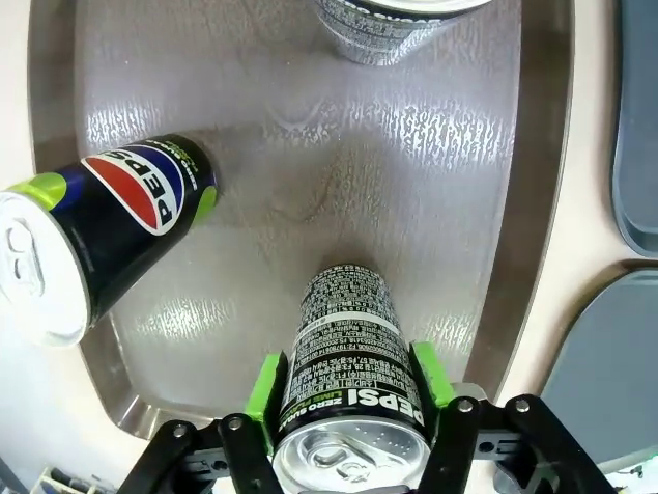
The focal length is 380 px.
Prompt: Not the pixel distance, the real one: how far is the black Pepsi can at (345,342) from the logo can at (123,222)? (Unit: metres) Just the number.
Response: 0.085

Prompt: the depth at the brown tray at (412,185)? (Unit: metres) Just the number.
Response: 0.189

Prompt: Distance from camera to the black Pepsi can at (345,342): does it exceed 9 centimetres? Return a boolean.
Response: True

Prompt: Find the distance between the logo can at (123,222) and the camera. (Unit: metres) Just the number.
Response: 0.106

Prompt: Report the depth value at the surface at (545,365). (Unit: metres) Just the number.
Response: 0.237

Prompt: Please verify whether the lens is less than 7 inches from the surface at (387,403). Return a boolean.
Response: True

